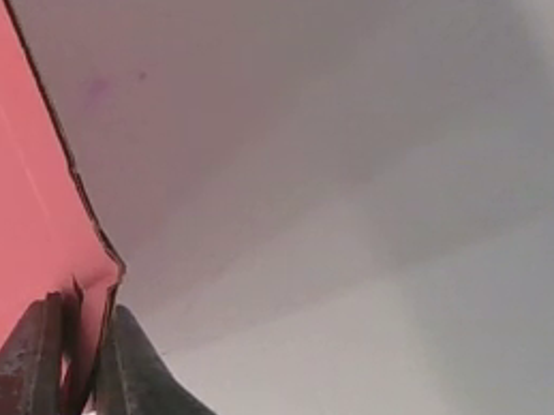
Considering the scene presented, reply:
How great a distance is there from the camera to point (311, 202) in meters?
0.207

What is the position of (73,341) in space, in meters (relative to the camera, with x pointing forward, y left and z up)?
(0.129, 0.029, -0.019)

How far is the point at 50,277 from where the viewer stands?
14.0cm

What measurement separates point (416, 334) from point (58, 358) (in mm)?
102

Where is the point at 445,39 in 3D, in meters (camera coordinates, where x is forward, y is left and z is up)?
(0.201, -0.033, 0.035)

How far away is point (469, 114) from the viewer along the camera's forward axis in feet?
0.659

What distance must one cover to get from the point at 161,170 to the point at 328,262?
0.043 meters

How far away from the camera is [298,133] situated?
20.7cm

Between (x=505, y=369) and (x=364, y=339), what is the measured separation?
0.093 feet

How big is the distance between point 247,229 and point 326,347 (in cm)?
3.1

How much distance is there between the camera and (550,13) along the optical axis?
0.198m

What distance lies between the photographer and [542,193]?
19.9cm

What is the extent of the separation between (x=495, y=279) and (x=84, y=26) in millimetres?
107

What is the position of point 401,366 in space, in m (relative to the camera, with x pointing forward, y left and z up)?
(0.204, -0.025, -0.034)

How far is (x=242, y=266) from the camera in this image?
0.210m

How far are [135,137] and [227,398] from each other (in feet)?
0.208

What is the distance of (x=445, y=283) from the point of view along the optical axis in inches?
7.97

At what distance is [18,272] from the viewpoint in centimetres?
15.4
